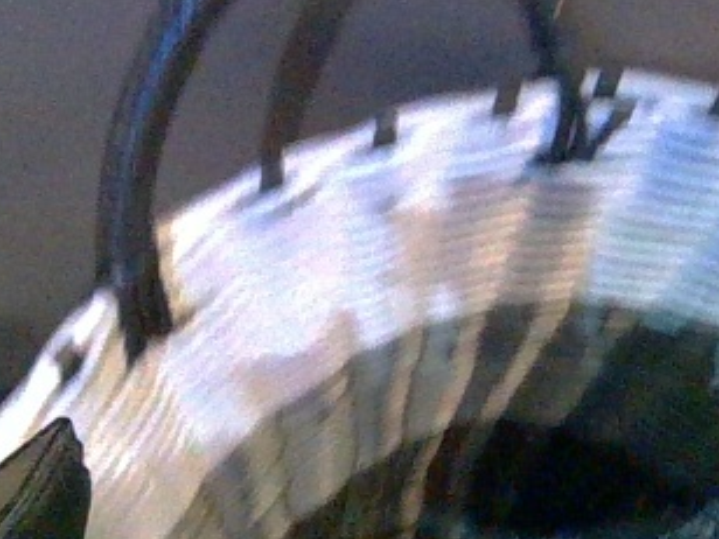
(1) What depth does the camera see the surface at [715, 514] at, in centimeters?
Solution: Its depth is about 44.2 centimeters.
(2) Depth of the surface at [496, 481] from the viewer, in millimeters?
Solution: About 473 millimeters from the camera.
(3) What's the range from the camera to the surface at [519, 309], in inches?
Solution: That's 13.7 inches.
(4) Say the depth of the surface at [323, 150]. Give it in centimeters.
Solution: Roughly 24.5 centimeters from the viewpoint.
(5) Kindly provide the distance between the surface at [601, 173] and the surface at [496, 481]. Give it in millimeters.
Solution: It comes to 235 millimeters.
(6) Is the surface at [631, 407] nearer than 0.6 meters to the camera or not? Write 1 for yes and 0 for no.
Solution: 1
